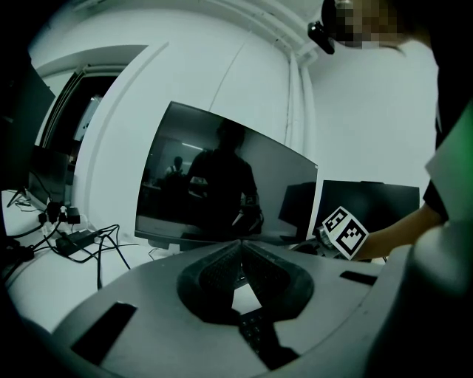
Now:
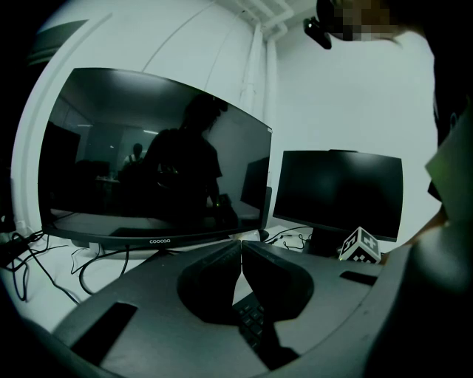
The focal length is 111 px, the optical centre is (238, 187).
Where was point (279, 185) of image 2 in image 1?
[319, 209]
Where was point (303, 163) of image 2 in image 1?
[339, 192]
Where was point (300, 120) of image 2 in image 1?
[335, 150]
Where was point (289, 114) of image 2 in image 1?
[325, 143]
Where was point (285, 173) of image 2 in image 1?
[324, 200]
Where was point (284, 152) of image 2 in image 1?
[324, 181]
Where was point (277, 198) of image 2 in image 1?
[316, 220]
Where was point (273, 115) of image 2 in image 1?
[313, 146]
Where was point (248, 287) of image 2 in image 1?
hidden
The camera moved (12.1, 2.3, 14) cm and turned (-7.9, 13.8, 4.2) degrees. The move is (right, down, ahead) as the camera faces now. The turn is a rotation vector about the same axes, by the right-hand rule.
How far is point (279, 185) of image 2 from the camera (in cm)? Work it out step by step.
In image 1: (319, 209)
Lens distortion: too large to triangulate
Depth by eye ≈ 50.0 cm
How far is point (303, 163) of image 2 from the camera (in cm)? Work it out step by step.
In image 1: (339, 192)
Lens distortion: too large to triangulate
Depth by eye ≈ 44.2 cm
